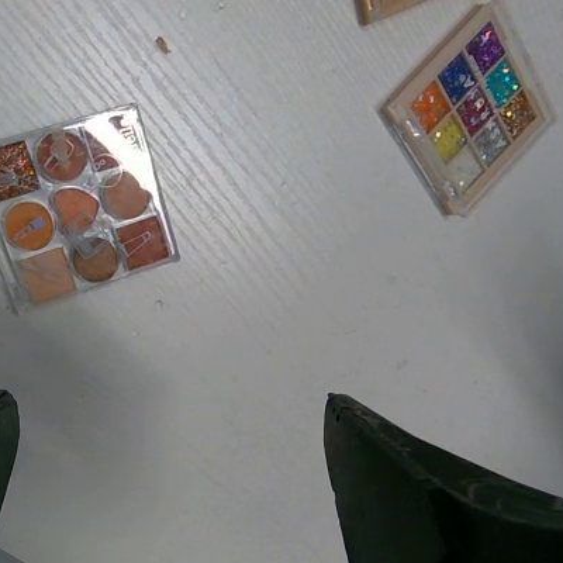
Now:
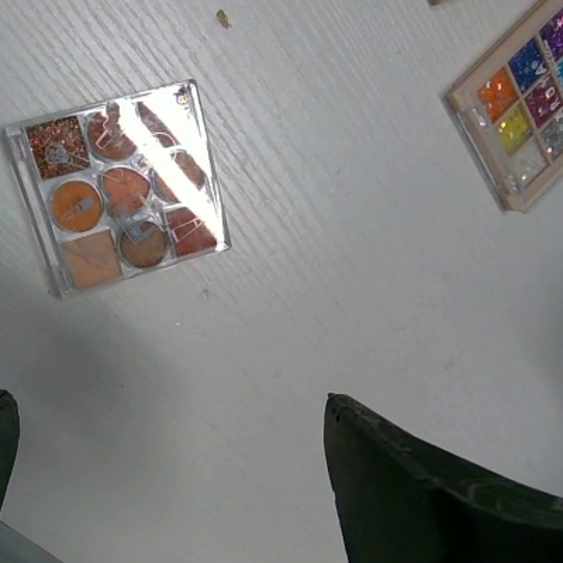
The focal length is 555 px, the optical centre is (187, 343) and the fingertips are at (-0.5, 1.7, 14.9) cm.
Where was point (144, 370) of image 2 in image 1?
[103, 380]
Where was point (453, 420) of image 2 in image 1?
[409, 416]
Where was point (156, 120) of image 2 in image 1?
[99, 143]
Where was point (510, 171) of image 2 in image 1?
[447, 177]
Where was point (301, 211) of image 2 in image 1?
[249, 223]
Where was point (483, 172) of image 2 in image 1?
[423, 179]
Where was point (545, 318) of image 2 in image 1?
[494, 315]
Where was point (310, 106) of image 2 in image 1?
[251, 123]
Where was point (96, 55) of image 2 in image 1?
[42, 83]
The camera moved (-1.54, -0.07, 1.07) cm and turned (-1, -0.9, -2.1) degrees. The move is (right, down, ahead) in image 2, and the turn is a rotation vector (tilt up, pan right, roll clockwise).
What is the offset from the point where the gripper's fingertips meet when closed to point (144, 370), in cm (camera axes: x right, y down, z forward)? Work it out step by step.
Same point in image 1: (103, 380)
Lens distortion: small
With the camera's turn undone = (103, 380) rotated by (1, 0.9, 2.1) degrees = (111, 367)
Shift in x = 111 - 144 = -33 px
Pixels from centre = 111 - 187 = -76 px
Depth = (focal length * move right - pixels from centre * move ahead) / shift = (555 * (-1.54) - (-76) * 1.07) / (-33) = (-854.7 - (-81.32)) / (-33) = -773.38 / (-33) = 23.4 cm
Right of the camera = (x - centre x) * depth / focal length = (144 - 187) * 23.4 / 555 = -1.8 cm
Down from the camera = (y - centre y) * depth / focal length = (370 - 343) * 23.4 / 555 = 1.1 cm
Offset = (right, down, depth) - fingertips = (-1.8, 1.1, 23.4) - (-0.5, 1.7, 14.9) = (-1.3, -0.6, 8.5) cm
Between the fingers? no
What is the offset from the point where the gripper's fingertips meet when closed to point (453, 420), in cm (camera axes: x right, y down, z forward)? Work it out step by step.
Same point in image 1: (409, 416)
Lens distortion: small
With the camera's turn undone = (409, 416) rotated by (1, 0.9, 2.1) degrees = (416, 415)
Shift in x = 416 - 453 = -37 px
Pixels from centre = 416 - 187 = 229 px
Depth = (focal length * move right - pixels from centre * move ahead) / shift = (555 * (-1.54) - 229 * 1.07) / (-37) = (-854.7 - 245.03) / (-37) = -1099.73 / (-37) = 29.7 cm
Right of the camera ~ 14.4 cm
Down from the camera ~ 4.2 cm
Offset = (right, down, depth) - fingertips = (14.4, 4.2, 29.7) - (-0.5, 1.7, 14.9) = (14.9, 2.5, 14.8) cm
Between the fingers? no
